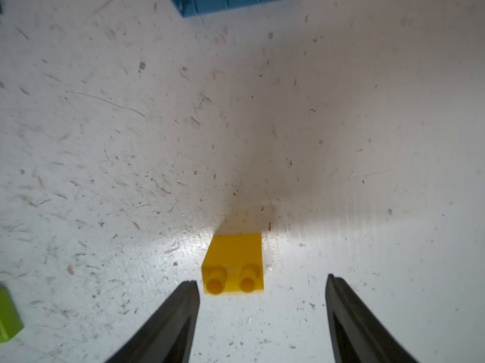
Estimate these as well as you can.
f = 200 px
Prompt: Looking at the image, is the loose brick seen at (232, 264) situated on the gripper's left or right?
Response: Going by the photo, left.

